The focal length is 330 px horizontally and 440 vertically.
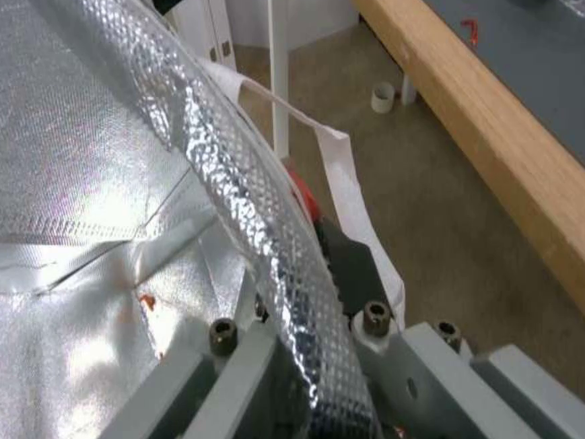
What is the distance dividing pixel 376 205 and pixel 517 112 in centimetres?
87.0

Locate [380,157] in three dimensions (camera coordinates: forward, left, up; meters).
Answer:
(1.167, -0.311, 0.163)

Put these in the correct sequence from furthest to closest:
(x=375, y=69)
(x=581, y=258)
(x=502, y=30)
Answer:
1. (x=375, y=69)
2. (x=502, y=30)
3. (x=581, y=258)

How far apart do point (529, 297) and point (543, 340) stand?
0.296ft

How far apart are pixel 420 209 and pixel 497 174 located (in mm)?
904

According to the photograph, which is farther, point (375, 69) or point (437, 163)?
point (375, 69)

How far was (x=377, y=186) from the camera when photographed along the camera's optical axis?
1112 millimetres

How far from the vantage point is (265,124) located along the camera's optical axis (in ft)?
4.120

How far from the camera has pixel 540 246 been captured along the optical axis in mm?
185

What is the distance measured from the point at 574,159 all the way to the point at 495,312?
0.829 metres

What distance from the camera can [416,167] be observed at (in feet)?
3.729

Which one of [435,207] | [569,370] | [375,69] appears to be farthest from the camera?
[375,69]

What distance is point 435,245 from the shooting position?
1002mm

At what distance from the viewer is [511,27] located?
0.262 meters

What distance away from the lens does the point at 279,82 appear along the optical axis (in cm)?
100.3

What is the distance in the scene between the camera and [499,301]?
2.988 feet

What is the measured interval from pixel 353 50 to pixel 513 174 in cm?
136.5

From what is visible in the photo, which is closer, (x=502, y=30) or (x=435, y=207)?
(x=502, y=30)

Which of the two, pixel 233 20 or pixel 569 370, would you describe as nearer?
pixel 569 370

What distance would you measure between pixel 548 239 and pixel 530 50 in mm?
129

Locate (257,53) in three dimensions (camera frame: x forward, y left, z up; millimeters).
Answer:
(1491, 162, 569)

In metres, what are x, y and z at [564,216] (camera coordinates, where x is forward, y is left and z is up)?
(0.180, -0.148, 0.001)

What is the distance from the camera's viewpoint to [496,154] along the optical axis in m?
0.204
